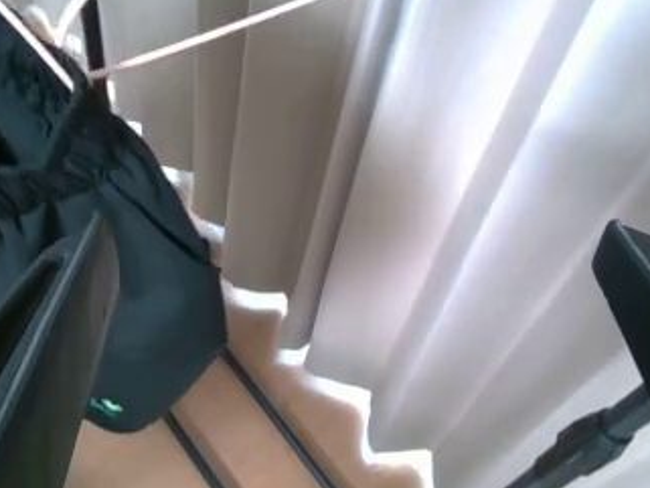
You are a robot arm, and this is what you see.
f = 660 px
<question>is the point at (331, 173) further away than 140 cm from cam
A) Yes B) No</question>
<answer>B</answer>
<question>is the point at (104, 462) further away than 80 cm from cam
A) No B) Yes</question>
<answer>B</answer>
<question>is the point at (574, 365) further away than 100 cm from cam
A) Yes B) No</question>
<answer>B</answer>
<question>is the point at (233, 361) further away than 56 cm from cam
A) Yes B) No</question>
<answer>A</answer>
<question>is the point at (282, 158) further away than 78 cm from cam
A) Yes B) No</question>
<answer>A</answer>
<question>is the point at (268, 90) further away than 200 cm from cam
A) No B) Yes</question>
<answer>A</answer>
